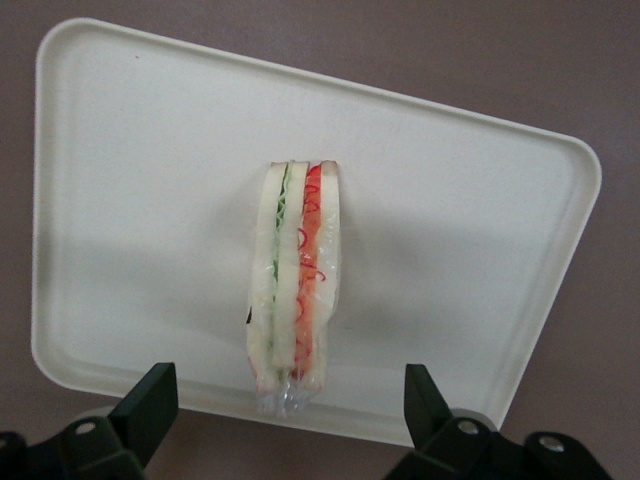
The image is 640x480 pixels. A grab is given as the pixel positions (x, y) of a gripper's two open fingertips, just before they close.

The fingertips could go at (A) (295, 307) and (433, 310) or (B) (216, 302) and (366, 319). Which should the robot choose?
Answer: B

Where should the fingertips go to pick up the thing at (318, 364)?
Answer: [[233, 279], [355, 286]]

